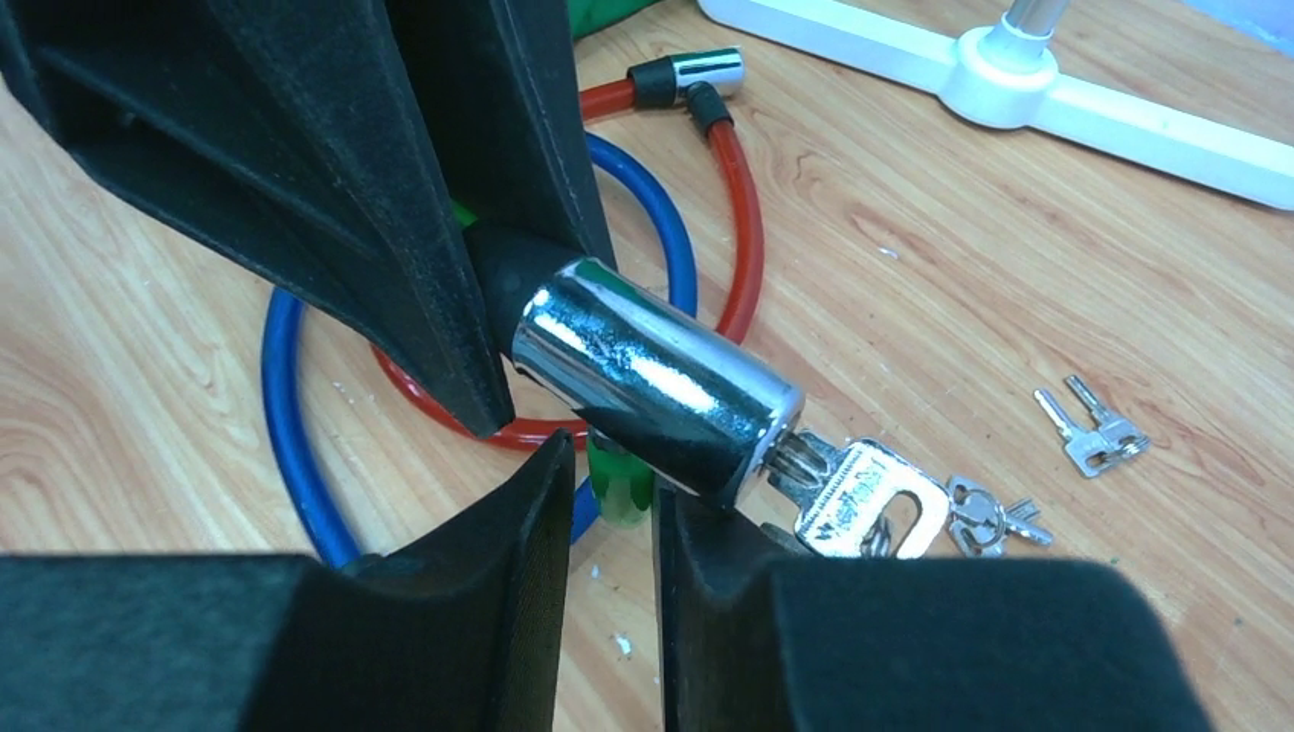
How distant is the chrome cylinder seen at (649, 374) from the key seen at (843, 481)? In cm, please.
3.1 centimetres.
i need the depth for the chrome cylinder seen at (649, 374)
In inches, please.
3.6 inches.
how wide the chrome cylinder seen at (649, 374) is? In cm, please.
2.1 centimetres.
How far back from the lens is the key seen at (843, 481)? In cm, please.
9.1 centimetres.
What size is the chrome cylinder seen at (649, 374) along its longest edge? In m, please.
0.040 metres.
